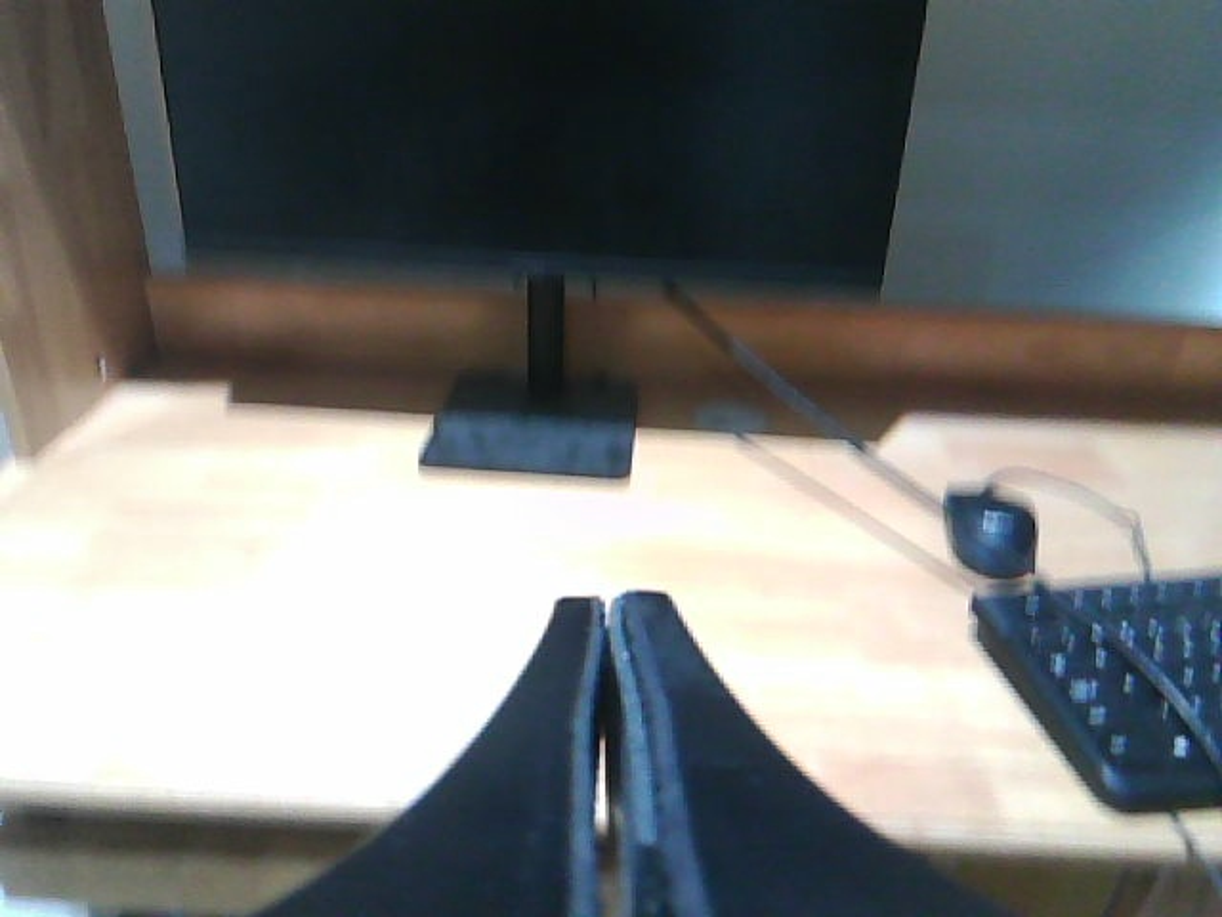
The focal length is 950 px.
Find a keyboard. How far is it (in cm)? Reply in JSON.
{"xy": [1121, 736], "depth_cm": 49.9}
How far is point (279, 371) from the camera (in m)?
0.91
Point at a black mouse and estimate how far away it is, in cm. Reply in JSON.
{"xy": [990, 530], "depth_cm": 66.3}
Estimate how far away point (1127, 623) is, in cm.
57.1
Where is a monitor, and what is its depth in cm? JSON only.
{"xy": [537, 142], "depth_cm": 69.2}
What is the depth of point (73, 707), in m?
0.53
